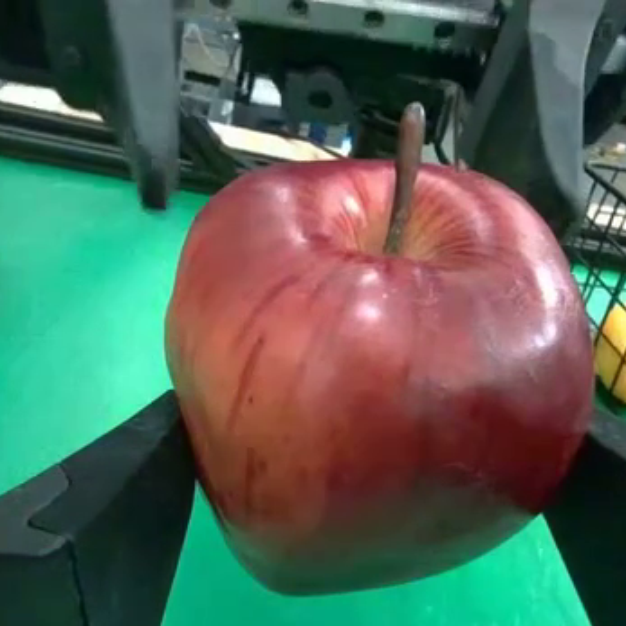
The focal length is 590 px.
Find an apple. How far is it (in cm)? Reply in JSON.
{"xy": [377, 377], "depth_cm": 7.2}
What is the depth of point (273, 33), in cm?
16.2
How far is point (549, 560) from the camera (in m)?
0.282
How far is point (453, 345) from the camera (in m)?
0.074
